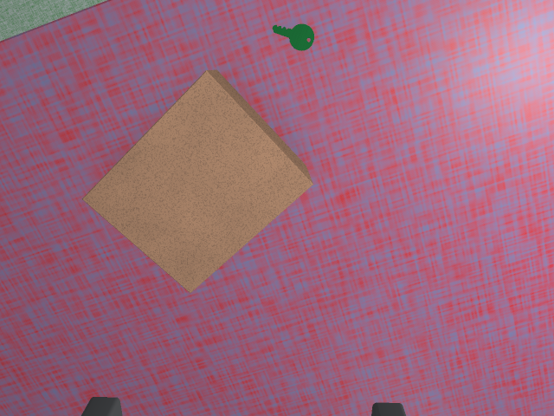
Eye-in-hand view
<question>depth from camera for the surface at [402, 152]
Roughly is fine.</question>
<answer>47 cm</answer>
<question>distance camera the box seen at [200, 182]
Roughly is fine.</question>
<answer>39 cm</answer>
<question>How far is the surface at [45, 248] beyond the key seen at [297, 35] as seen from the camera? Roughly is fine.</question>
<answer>7 cm</answer>
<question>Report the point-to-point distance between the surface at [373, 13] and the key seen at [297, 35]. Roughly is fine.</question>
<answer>8 cm</answer>
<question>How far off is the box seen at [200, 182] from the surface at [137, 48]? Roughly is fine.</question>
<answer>16 cm</answer>
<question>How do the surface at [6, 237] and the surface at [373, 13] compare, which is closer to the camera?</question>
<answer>the surface at [373, 13]</answer>
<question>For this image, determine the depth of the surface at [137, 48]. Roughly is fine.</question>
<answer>43 cm</answer>
